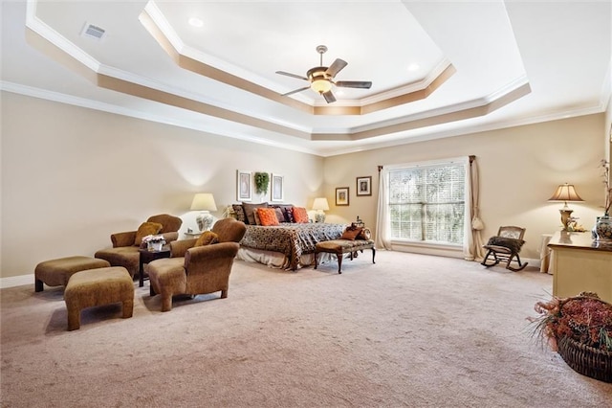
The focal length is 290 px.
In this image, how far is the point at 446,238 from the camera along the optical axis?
6523 mm

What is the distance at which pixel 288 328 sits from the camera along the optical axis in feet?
8.50

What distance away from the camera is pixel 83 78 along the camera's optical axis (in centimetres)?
375

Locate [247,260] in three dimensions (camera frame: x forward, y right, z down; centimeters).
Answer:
(585, -120, 114)

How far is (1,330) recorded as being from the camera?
2473 millimetres

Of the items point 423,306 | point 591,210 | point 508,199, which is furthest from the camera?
point 508,199

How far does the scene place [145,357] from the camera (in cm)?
206

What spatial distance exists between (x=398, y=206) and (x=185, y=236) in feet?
16.6

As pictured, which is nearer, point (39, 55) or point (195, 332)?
point (195, 332)

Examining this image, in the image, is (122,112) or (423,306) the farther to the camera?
(122,112)

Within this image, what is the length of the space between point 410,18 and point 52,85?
15.6ft

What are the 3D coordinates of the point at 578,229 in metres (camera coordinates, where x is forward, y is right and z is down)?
(4.43, 4.21, 0.39)

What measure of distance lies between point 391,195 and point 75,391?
6.93 meters

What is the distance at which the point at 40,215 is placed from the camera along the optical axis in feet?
13.5

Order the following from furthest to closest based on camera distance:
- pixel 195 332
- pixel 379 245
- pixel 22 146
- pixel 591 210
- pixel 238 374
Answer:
pixel 379 245
pixel 591 210
pixel 22 146
pixel 195 332
pixel 238 374

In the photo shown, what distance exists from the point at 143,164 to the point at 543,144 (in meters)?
7.26

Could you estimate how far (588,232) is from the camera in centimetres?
427

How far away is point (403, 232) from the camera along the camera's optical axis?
727cm

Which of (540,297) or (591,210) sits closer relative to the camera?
(540,297)

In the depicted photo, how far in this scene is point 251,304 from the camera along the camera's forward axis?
10.6 feet

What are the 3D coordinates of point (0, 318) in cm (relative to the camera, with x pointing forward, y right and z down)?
(276, -294, 110)

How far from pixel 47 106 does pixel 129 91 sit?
116 centimetres

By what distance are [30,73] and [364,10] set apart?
4.15m
